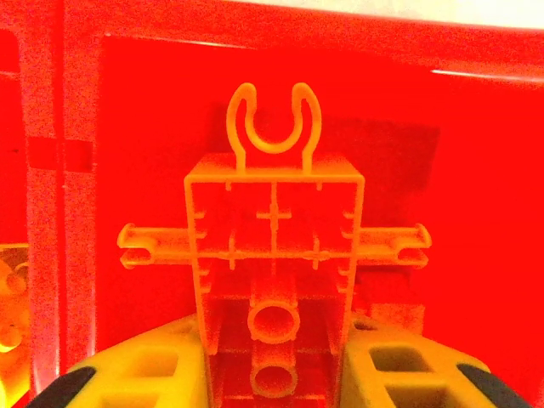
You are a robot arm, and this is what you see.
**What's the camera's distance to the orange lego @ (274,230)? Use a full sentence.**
Seen from the camera, the orange lego @ (274,230) lies at a depth of 6.4 cm.

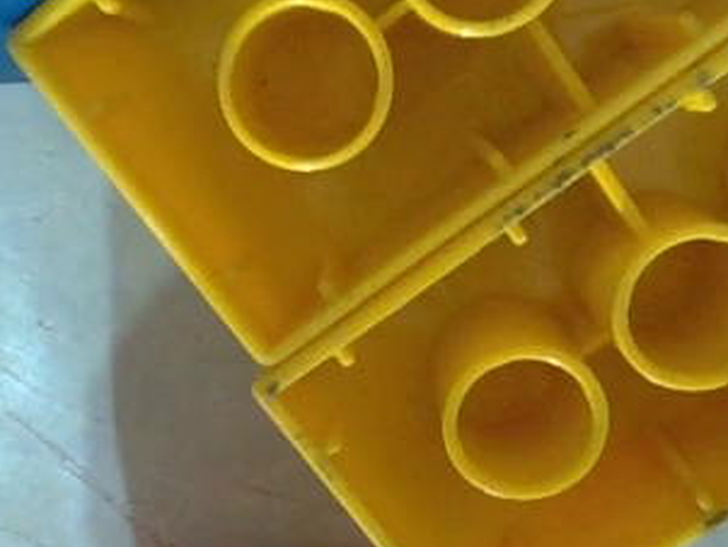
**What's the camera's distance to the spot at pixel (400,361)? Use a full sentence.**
Seen from the camera, the spot at pixel (400,361) lies at a depth of 8.6 cm.

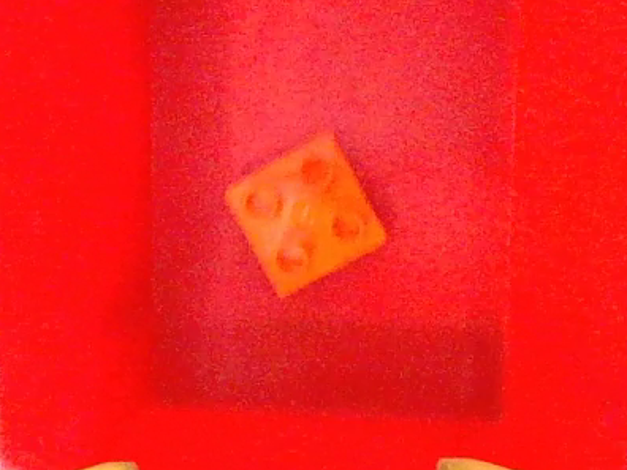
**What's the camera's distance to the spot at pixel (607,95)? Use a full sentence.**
Seen from the camera, the spot at pixel (607,95) lies at a depth of 10.5 cm.

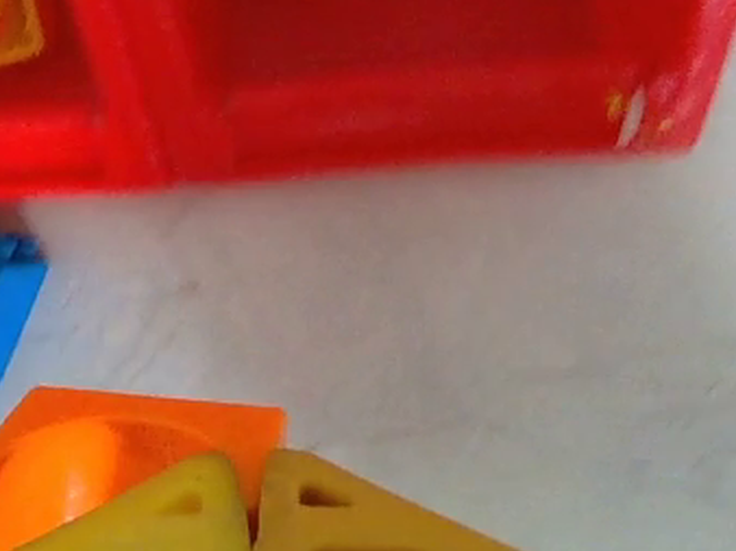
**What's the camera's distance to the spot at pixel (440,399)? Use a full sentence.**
Seen from the camera, the spot at pixel (440,399) lies at a depth of 23.9 cm.

